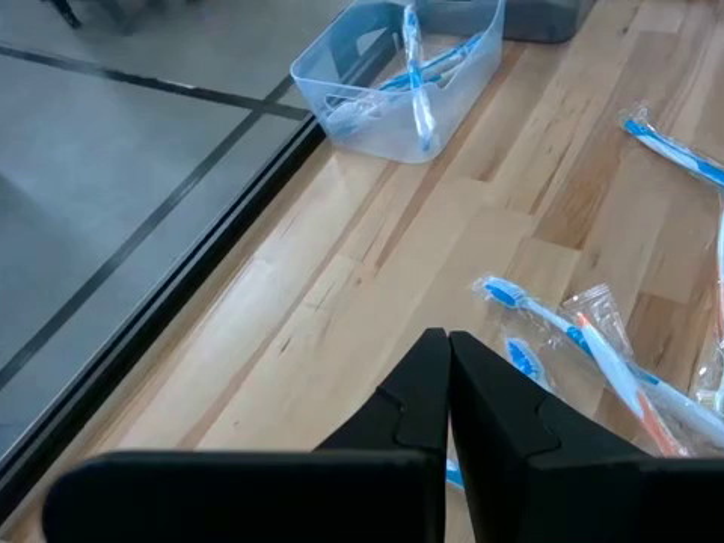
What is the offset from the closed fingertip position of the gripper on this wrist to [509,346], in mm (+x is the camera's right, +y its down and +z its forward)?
(75, 28, 196)

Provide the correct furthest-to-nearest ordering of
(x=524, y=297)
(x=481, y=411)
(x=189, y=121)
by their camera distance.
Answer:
(x=189, y=121)
(x=524, y=297)
(x=481, y=411)

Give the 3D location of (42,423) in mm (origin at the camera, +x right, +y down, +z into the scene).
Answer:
(-232, 111, 372)

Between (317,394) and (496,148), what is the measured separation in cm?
26.1

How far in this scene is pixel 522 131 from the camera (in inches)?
16.89

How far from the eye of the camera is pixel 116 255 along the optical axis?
188.9 cm

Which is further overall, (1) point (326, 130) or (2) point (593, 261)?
(1) point (326, 130)

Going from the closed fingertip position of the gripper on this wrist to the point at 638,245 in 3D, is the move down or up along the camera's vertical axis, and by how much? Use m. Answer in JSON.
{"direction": "up", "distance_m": 0.039}

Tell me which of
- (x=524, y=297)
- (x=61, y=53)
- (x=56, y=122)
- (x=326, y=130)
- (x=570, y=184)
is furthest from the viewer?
(x=61, y=53)

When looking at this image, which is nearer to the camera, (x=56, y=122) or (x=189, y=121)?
(x=189, y=121)

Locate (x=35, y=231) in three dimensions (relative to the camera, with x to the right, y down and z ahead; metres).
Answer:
(-1.355, -0.166, 2.135)

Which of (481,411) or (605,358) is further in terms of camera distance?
(605,358)

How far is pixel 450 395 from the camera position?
84 mm

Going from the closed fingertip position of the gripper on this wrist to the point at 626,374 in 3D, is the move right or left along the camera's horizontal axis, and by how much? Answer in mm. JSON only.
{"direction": "right", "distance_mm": 130}

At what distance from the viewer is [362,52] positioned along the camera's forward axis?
0.535 meters

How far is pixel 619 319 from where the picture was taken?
0.303m

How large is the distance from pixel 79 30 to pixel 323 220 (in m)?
3.797

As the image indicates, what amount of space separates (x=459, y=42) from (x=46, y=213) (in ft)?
7.254

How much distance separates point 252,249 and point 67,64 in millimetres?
3405

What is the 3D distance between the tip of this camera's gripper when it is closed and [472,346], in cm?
1.5

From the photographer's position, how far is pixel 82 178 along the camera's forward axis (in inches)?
90.11

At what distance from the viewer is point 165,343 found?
15.76 inches

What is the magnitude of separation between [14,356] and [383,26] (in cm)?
175.1

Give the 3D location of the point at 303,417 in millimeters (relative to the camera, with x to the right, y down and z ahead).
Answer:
(-38, 97, 328)

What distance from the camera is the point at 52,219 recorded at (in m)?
2.159

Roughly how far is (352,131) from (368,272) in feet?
0.490

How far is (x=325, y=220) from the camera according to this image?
432mm
